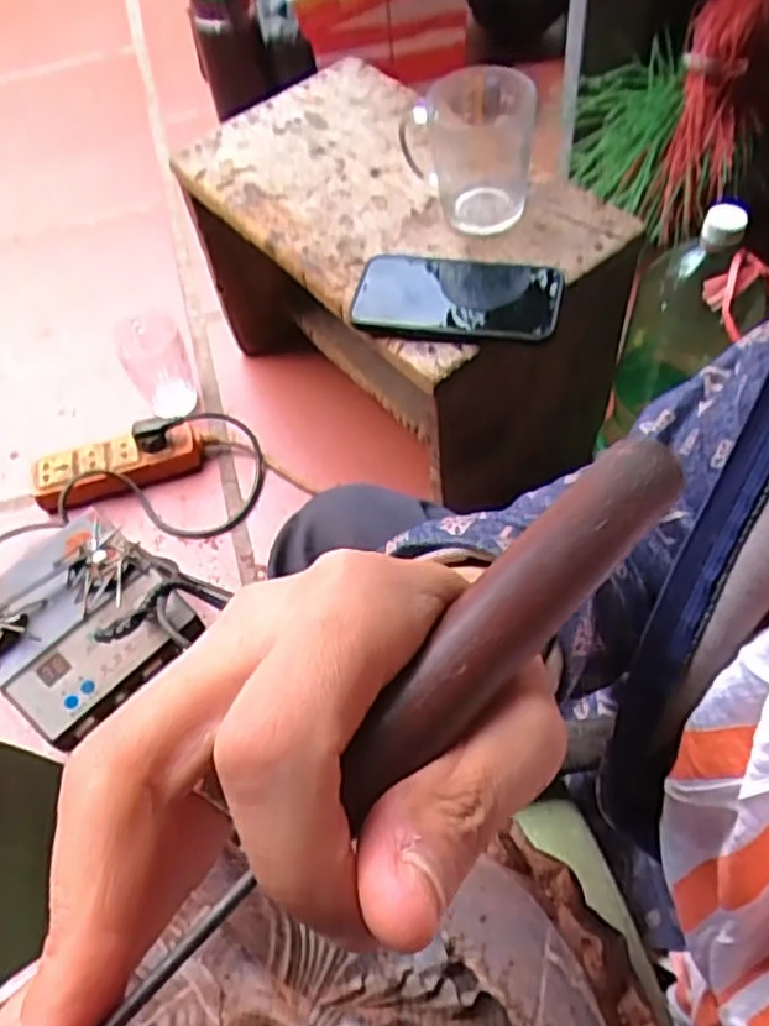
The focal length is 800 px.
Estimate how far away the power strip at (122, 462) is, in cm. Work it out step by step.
Edge pixels: (33, 489), (201, 442)
True size ≈ 20.0 cm
Apparent size = sqrt((201 - 33)^2 + (489 - 442)^2) = 174 px
Depth = focal length * true size / apparent size = 800 * 20.0 / 174 = 92.0 cm
